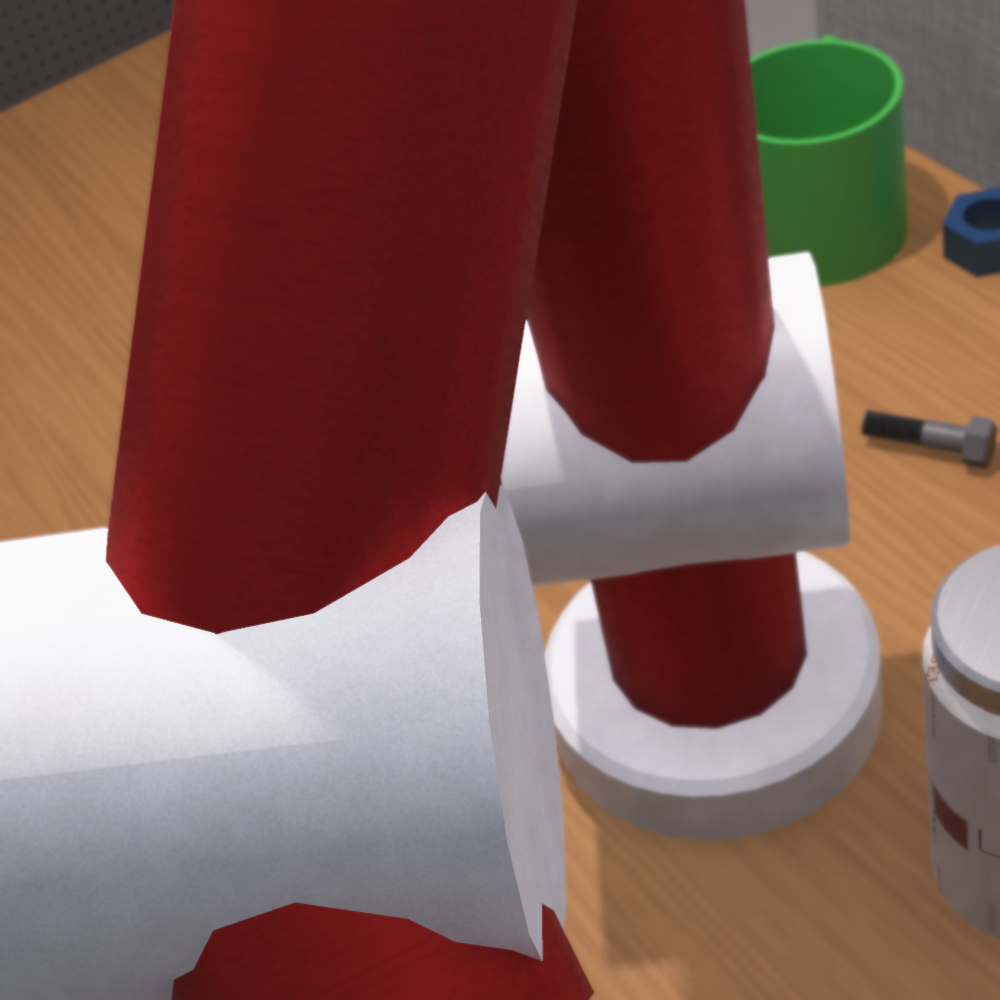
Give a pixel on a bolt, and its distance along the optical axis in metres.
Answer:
(936, 435), 0.774 metres

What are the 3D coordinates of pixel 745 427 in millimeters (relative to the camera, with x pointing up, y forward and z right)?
(22, 558, 74)

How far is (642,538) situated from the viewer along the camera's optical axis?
0.577m

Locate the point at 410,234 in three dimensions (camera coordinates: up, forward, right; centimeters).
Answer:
(4.5, 31.7, -1.5)

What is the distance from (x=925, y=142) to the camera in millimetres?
1467

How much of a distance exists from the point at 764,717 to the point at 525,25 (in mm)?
386

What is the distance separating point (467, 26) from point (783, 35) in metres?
2.480

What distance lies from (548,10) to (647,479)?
254mm

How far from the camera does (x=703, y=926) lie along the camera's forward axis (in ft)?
2.119

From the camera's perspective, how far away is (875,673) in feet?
2.196

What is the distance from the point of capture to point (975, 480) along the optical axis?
2.528 ft

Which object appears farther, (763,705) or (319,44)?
(763,705)

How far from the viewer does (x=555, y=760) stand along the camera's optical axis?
1.307 ft

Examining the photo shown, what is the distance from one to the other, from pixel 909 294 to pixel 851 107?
3.98 inches

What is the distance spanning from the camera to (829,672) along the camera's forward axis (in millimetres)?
670

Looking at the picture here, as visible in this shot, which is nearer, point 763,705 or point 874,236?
point 763,705

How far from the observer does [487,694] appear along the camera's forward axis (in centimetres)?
31.4

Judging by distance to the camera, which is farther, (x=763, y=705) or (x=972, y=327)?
(x=972, y=327)
